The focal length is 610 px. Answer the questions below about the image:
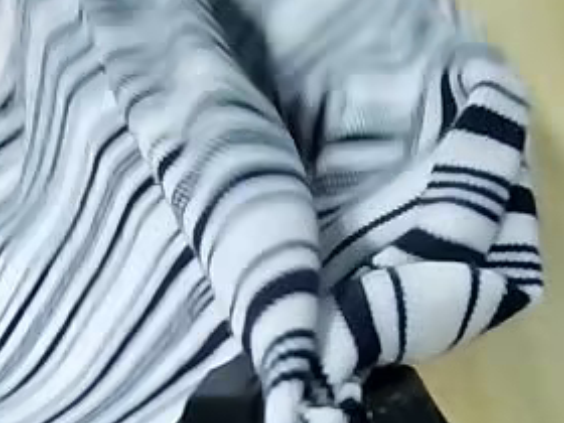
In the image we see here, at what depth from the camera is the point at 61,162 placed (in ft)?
0.62

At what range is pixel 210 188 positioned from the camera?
9.8cm

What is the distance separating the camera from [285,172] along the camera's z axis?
0.324 feet

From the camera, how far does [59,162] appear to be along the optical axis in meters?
0.19

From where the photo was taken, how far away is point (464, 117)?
0.10 m

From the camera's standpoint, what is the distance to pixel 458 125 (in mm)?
99

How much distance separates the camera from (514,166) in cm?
9.4

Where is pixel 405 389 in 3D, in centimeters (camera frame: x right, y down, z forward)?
(1.5, 2.1, 6.9)

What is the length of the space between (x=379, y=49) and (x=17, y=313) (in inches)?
4.71

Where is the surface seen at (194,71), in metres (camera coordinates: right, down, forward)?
(-0.016, -0.026, 0.125)

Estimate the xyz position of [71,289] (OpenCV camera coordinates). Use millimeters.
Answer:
(-57, 22, 171)

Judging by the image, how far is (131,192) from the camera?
0.17 m

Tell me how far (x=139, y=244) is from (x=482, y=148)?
0.326ft

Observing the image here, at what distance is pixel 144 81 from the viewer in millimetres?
136

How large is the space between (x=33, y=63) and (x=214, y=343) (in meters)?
0.11
